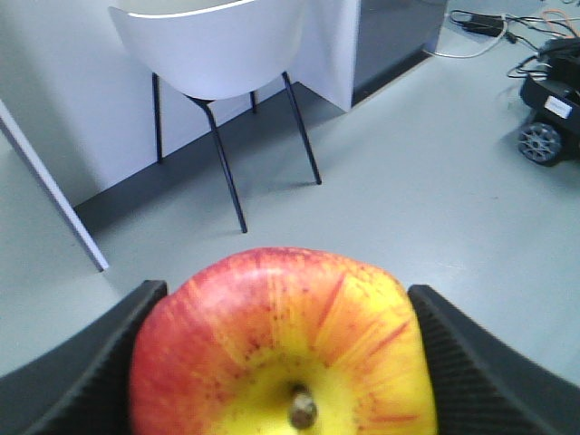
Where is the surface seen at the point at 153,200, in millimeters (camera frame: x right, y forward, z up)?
(-494, 1634, 6)

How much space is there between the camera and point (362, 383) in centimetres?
9.1

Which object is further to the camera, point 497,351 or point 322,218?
point 322,218

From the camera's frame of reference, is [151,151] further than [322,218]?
Yes

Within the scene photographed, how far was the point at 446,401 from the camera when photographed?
8.8cm

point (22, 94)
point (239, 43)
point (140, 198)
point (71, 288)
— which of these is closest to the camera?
point (239, 43)

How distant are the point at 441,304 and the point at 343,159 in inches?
65.49

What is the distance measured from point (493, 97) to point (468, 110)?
154 millimetres

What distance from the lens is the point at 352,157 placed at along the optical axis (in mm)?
1757

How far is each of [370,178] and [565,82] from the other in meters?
0.81

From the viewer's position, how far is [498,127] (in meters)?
1.84

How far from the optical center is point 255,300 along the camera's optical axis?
95 mm

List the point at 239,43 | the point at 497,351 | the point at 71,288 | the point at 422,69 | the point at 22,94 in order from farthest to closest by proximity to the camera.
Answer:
1. the point at 422,69
2. the point at 71,288
3. the point at 22,94
4. the point at 239,43
5. the point at 497,351

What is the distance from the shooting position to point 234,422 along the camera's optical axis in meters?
0.09

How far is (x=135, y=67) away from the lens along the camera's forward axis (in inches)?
55.71

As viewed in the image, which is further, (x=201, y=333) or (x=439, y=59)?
(x=439, y=59)

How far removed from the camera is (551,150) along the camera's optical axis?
5.369 ft

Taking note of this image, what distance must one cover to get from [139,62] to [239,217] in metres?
0.58

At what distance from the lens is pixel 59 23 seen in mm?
1180

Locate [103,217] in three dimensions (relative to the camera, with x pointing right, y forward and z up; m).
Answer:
(-0.656, 1.591, -0.055)

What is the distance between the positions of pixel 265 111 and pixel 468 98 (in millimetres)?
892

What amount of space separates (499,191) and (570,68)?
52.8cm

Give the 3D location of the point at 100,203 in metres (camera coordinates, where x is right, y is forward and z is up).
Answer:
(-0.687, 1.634, -0.004)
